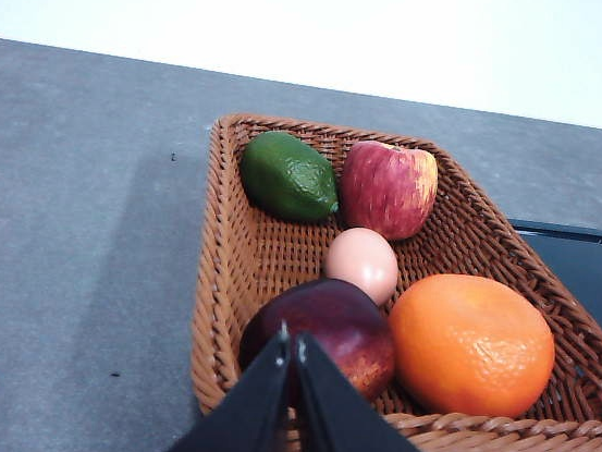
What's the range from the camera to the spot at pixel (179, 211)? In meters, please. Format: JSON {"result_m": 0.380}
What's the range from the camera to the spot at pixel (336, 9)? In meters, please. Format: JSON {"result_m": 0.670}
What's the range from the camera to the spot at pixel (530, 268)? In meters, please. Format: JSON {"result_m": 0.287}
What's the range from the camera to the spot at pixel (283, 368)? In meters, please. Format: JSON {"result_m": 0.105}
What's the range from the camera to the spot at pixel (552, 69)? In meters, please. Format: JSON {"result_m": 0.751}
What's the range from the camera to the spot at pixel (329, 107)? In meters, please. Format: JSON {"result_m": 0.660}
